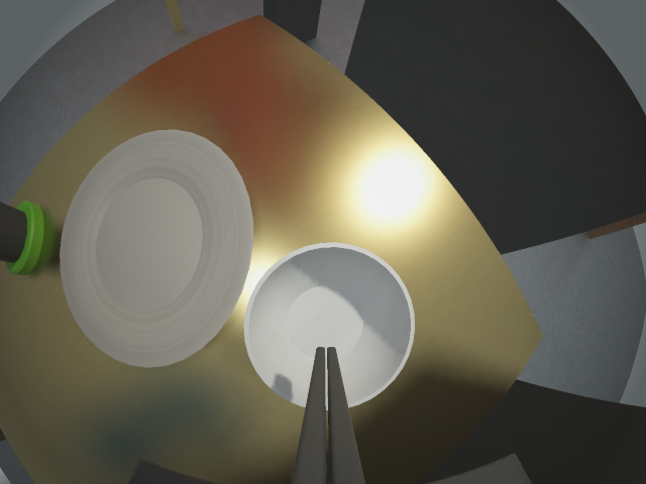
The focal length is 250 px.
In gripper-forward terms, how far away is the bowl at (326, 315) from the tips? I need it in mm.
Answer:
Ignoring sideways offset, the bowl at (326, 315) is ahead of the fingertips along the tool axis by 62 millimetres.
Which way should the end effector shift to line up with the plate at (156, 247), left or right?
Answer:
With respect to the fingers, the plate at (156, 247) is located on the left.
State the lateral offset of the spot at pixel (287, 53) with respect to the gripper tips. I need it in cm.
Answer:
Lining my fingers up with the spot at pixel (287, 53) takes a sideways move of 4.5 centimetres to the left.
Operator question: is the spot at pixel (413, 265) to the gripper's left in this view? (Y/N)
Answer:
N.
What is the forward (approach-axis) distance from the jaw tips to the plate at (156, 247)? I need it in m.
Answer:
Moving straight along its axis, the tool tip reaches the level of the plate at (156, 247) after 0.066 metres.
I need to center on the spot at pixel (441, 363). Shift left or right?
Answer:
Compared with the jaws, the spot at pixel (441, 363) is off to the right.
